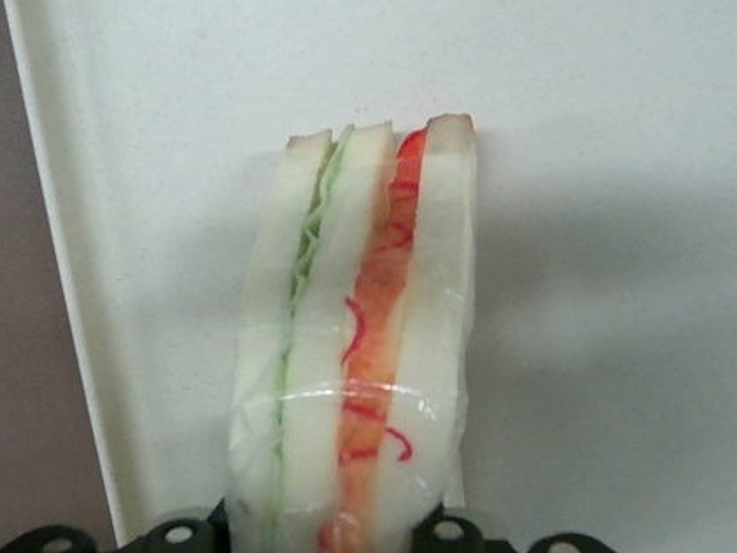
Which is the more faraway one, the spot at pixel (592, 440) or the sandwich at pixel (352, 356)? spot at pixel (592, 440)
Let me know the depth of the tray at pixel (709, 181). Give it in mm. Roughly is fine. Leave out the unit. 197
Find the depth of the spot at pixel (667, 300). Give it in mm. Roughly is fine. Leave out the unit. 205
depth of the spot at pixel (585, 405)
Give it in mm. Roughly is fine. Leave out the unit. 213
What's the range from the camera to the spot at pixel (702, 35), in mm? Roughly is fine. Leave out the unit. 188
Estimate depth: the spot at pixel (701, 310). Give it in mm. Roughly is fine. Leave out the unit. 205
